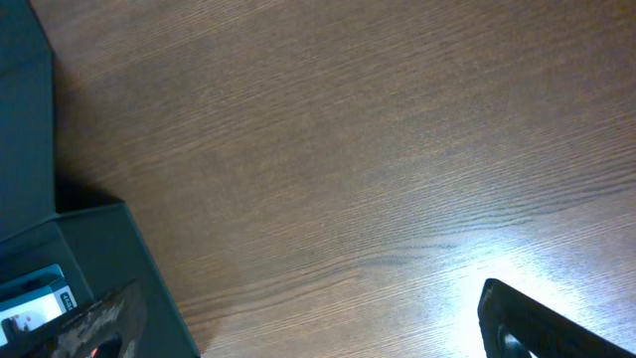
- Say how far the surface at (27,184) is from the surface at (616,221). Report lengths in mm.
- about 526 mm
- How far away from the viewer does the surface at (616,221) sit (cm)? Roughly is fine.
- about 30 cm
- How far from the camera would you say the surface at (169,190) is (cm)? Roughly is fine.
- about 32 cm
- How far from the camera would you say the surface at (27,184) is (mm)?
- about 262 mm
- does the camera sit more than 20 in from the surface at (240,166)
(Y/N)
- N
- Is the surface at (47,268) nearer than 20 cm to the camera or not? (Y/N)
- N
